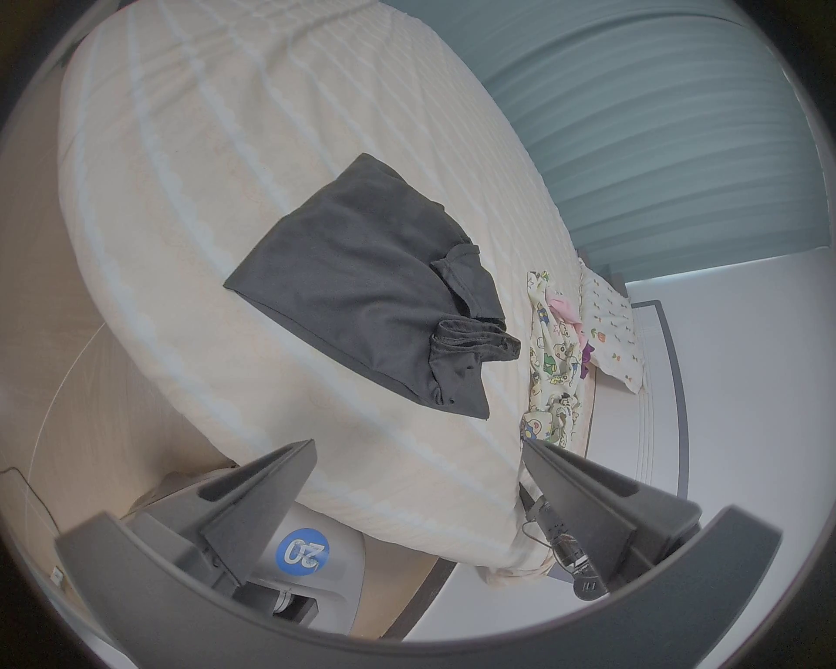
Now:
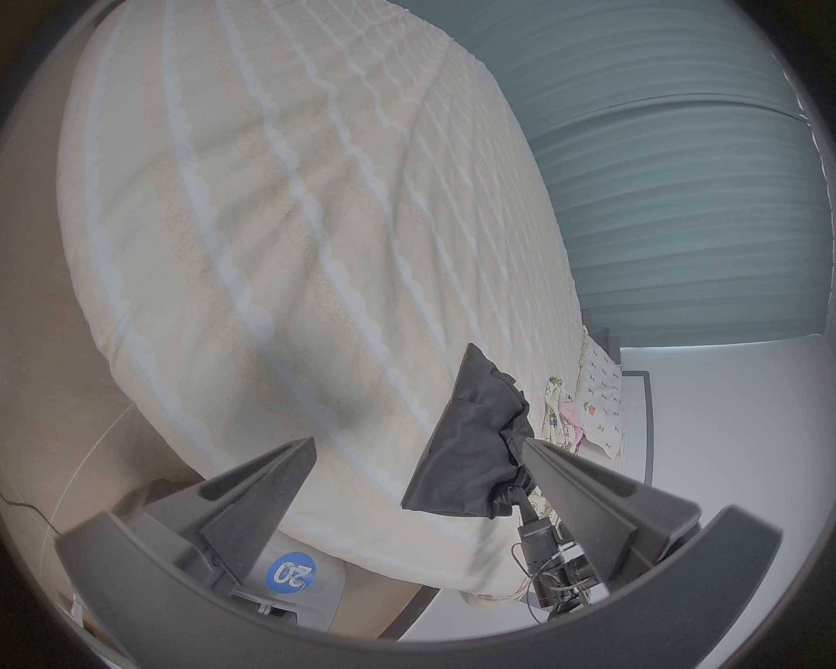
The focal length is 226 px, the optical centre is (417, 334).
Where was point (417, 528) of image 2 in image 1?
[266, 357]
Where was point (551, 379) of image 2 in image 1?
[534, 272]
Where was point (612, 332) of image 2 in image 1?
[613, 268]
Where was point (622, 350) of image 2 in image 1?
[627, 285]
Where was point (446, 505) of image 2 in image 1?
[317, 324]
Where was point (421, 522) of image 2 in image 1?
[273, 345]
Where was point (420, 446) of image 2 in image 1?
[271, 222]
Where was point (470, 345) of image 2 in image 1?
[362, 155]
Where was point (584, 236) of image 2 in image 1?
[561, 167]
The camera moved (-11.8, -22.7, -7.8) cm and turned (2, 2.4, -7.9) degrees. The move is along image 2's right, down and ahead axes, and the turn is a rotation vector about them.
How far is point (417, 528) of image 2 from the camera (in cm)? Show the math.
Match in image 1: (266, 357)
Lens distortion: too large to triangulate
Depth by eye ≈ 22.0 cm
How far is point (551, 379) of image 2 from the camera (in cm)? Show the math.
Match in image 1: (534, 272)
Lens distortion: too large to triangulate
Depth by eye ≈ 61.0 cm
